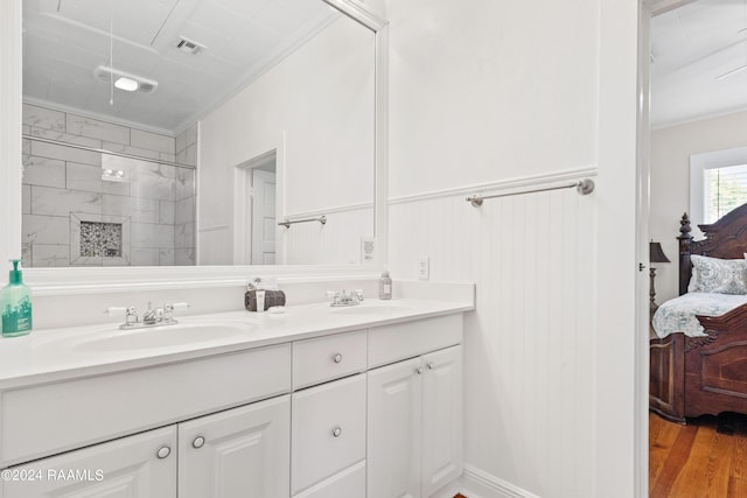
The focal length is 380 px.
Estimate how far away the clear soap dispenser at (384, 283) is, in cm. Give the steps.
Opposite edges: (385, 271), (385, 300)
Actual size: about 15.6 cm
Apparent size = 300 - 271 = 29 px
Distance = focal length * actual size / apparent size = 380 * 15.6 / 29 = 204.4 cm
